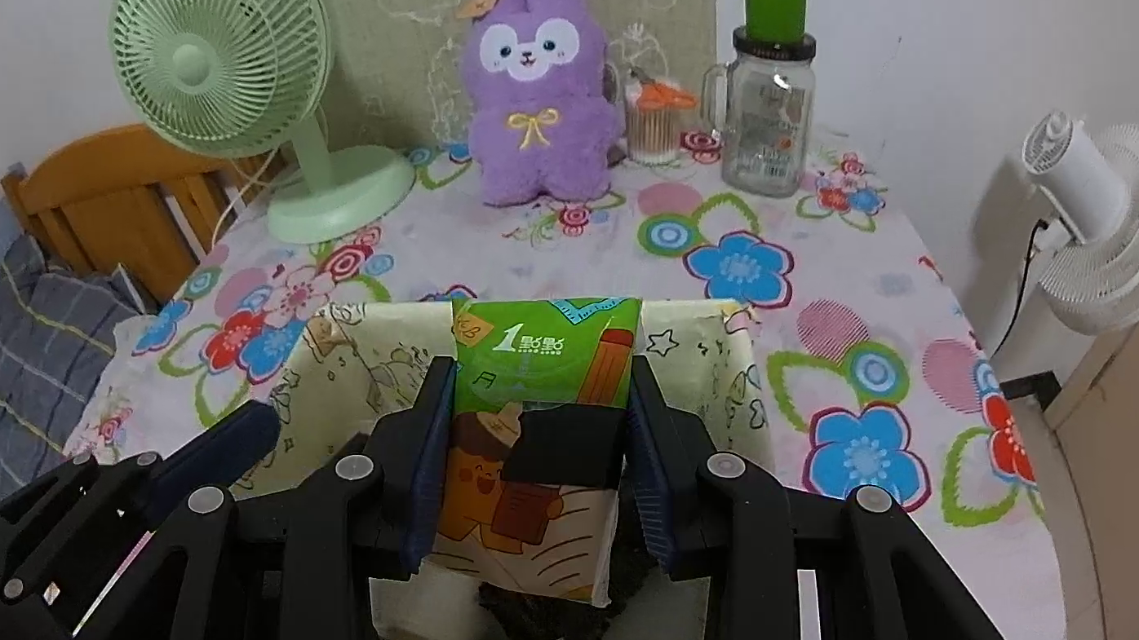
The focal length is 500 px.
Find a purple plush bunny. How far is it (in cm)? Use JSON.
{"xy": [544, 129], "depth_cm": 41.8}
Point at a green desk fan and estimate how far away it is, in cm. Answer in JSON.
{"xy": [223, 52], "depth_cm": 30.1}
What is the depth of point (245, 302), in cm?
39.8
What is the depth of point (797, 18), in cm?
32.5
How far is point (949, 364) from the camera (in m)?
0.243
